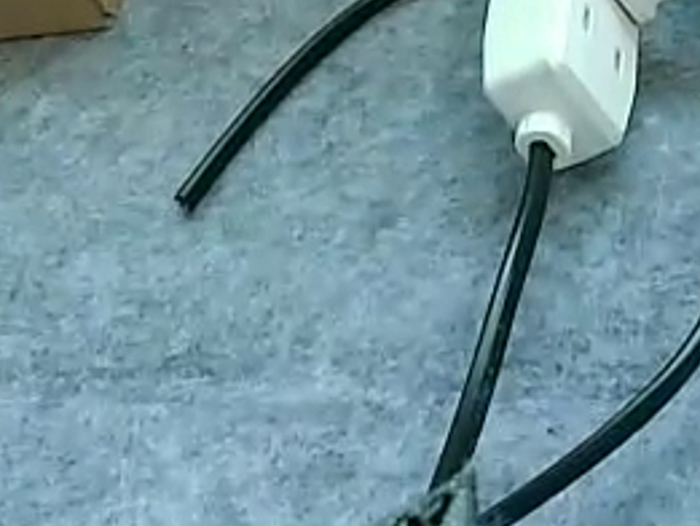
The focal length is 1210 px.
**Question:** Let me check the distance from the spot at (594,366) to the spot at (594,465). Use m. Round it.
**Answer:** 0.03

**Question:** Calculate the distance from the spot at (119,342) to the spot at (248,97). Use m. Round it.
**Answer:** 0.07

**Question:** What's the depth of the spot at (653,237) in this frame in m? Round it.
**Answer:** 0.23

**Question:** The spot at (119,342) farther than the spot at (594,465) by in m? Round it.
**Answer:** 0.06

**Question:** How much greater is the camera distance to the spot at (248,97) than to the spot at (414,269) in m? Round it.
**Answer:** 0.05

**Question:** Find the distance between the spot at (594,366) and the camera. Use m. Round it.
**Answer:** 0.21

